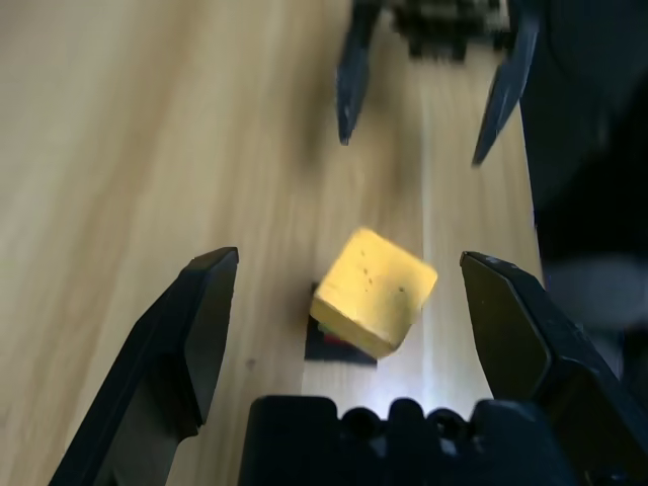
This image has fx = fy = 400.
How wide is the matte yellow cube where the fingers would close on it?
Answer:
3.8 cm
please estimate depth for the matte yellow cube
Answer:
15.5 cm
